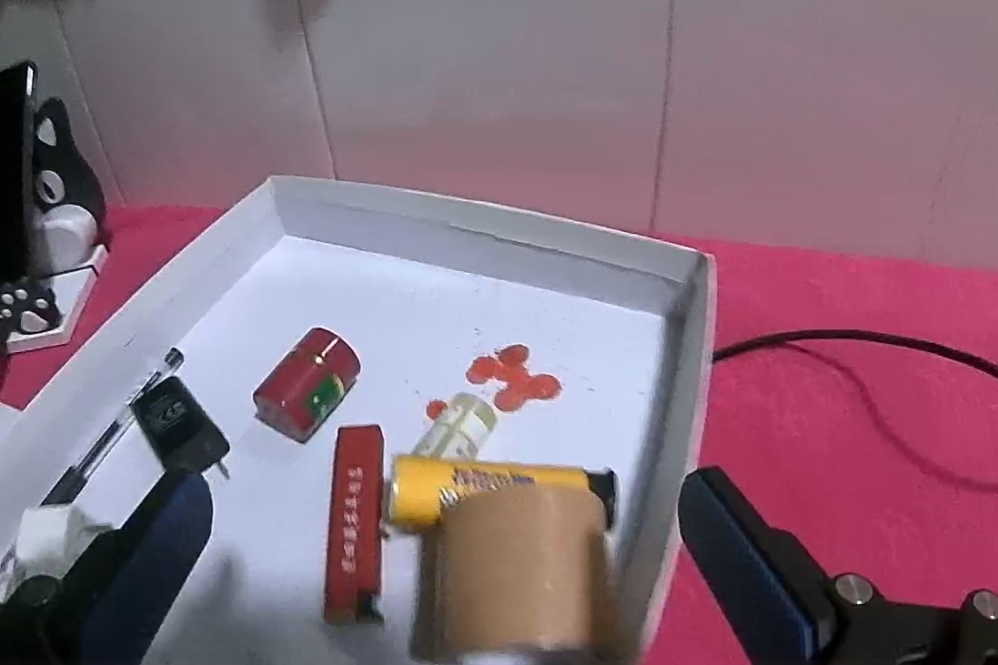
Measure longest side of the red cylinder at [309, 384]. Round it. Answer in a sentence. Based on the photo, the length of the red cylinder at [309, 384] is estimated at 2 in.
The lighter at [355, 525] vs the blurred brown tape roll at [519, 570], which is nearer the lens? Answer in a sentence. Between the lighter at [355, 525] and the blurred brown tape roll at [519, 570], the lens is nearest to the blurred brown tape roll.
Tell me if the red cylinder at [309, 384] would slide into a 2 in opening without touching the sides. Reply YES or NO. YES
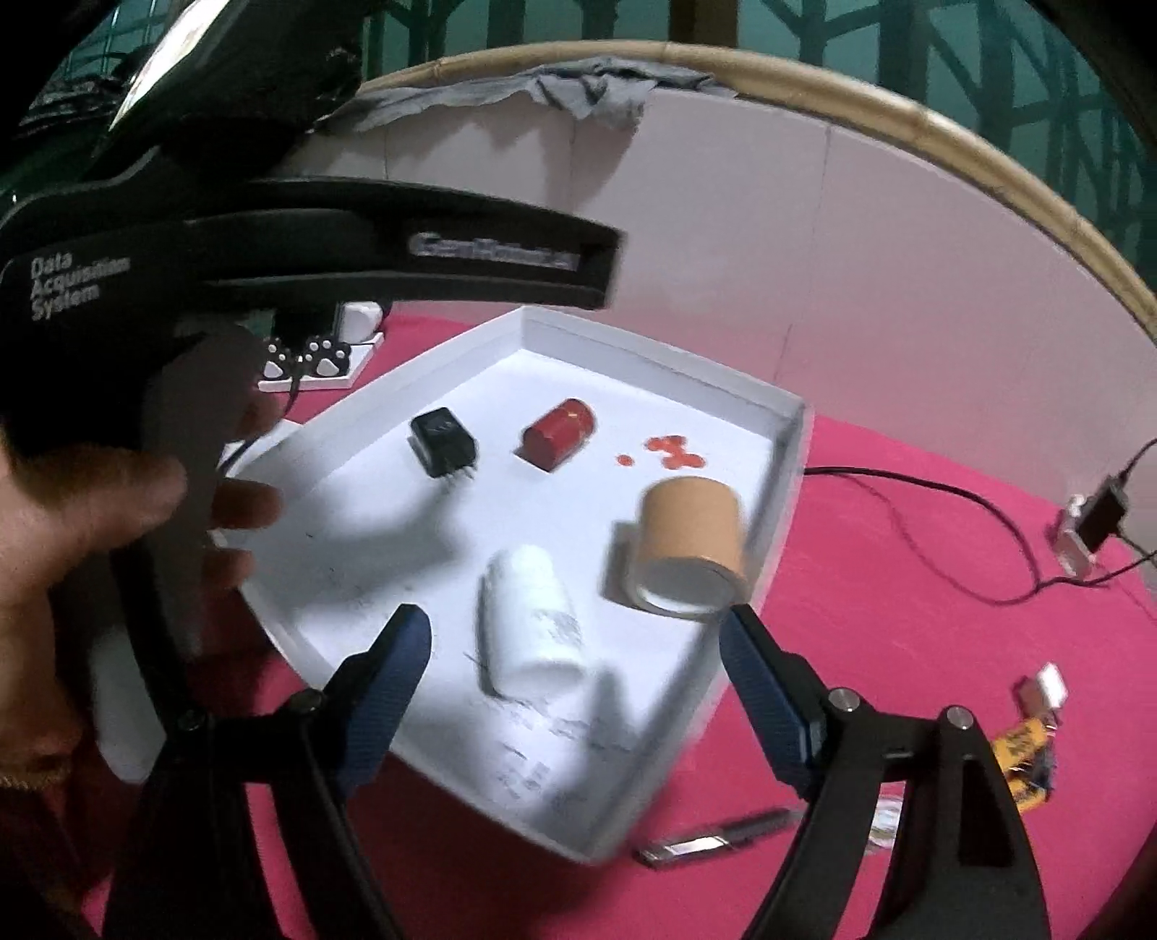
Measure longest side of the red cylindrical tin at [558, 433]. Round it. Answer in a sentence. Based on the photo, the length of the red cylindrical tin at [558, 433] is estimated at 2 in.
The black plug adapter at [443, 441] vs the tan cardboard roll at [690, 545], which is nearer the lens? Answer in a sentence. Between the black plug adapter at [443, 441] and the tan cardboard roll at [690, 545], the lens is nearest to the tan cardboard roll.
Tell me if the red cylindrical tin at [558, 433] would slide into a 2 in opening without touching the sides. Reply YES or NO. YES
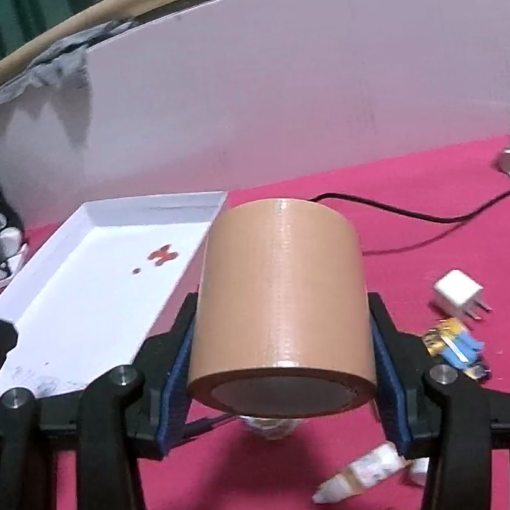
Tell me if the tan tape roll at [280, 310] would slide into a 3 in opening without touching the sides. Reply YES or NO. YES
